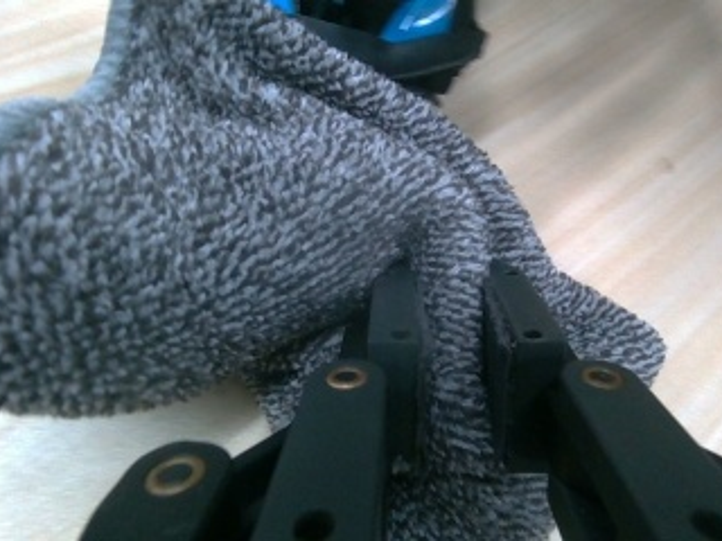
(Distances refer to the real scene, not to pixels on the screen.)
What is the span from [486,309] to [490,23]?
0.368 feet

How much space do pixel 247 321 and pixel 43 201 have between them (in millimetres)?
33

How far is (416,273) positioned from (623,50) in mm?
128

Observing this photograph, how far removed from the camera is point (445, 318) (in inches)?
3.53

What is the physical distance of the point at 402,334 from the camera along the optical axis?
0.077 metres

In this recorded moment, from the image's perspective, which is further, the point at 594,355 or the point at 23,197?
the point at 594,355

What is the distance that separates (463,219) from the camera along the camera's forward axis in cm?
9.5

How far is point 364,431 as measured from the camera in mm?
60

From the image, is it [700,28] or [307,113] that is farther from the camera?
[700,28]

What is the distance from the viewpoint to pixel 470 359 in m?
0.087

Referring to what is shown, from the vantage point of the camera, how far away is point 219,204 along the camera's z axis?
81 millimetres

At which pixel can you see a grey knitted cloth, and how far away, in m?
(204,204), 0.080 m

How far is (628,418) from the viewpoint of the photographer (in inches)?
2.31

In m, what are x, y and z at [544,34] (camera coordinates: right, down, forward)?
(0.061, -0.078, 0.157)

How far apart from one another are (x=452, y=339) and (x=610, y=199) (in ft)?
0.285

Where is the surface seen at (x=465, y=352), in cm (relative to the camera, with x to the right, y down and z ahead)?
(1.9, 1.5, 8.7)

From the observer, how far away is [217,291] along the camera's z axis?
3.14 inches

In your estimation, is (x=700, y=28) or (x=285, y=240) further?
(x=700, y=28)
